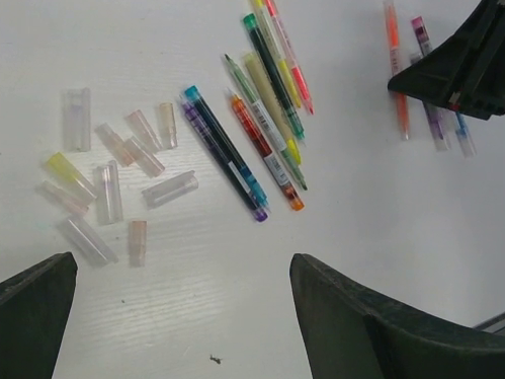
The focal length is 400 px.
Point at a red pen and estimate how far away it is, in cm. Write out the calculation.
Position in the image: (239, 106)
Edge pixels: (230, 92), (300, 209)
Size in pixels = √((300 - 230)² + (209 - 92)²) = 136 px
Actual size ≈ 11.7 cm
Depth = focal length · actual size / size in pixels = 400 · 11.7 / 136 = 34.4 cm
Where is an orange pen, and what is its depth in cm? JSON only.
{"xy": [390, 10], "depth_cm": 42.5}
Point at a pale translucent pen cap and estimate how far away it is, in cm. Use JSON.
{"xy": [185, 182], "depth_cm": 30.4}
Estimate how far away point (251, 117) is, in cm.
32.8
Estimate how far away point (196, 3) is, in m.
0.312
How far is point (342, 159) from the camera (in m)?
0.385
